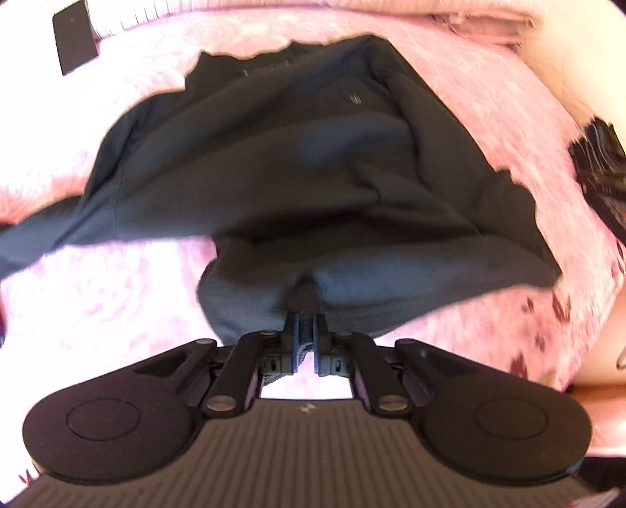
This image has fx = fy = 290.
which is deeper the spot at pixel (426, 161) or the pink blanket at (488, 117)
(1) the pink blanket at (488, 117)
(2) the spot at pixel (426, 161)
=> 1
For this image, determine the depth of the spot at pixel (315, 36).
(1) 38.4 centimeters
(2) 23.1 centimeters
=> 1
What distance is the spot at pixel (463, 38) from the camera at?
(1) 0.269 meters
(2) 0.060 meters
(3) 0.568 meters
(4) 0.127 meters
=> 3
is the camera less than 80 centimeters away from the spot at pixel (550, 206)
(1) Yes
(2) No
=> 1
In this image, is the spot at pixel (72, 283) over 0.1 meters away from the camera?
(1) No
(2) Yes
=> 2
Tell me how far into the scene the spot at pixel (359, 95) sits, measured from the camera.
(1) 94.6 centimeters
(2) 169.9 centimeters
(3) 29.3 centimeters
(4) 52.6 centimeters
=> 3
